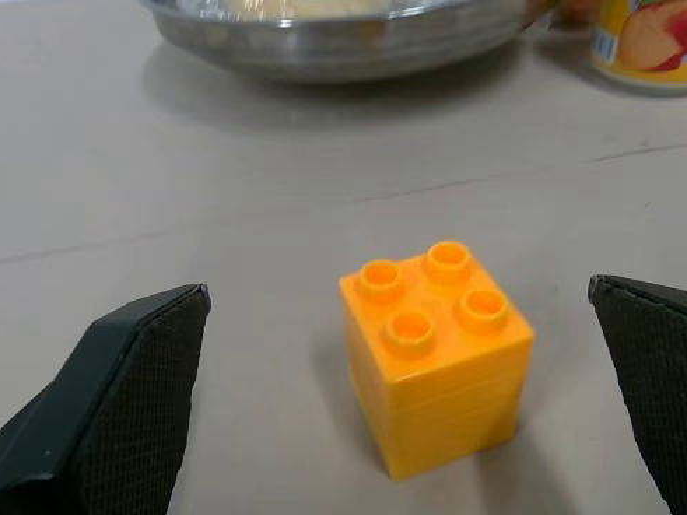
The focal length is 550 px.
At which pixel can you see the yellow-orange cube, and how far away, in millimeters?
(437, 357), 108 millimeters

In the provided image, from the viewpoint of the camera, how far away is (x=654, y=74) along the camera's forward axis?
24.7 centimetres

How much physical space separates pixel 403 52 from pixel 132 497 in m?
0.19

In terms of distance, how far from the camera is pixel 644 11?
0.777ft

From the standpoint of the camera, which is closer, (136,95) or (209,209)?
(209,209)

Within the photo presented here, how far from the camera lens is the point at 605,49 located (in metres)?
0.25

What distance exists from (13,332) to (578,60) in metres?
0.29

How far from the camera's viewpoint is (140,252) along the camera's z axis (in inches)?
7.81

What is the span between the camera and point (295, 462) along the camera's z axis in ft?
0.42

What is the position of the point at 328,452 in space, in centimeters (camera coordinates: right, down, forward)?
(-0.4, 4.6, 13.0)

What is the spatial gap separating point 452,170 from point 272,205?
0.07m

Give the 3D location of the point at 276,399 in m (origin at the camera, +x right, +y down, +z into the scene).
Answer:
(-0.017, 0.037, 0.142)

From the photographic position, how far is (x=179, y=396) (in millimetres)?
85

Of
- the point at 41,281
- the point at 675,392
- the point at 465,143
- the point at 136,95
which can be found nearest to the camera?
the point at 675,392

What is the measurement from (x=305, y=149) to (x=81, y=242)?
10.1cm

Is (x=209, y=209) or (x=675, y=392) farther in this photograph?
(x=209, y=209)

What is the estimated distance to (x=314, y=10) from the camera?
0.867 ft

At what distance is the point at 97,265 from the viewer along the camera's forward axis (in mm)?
194
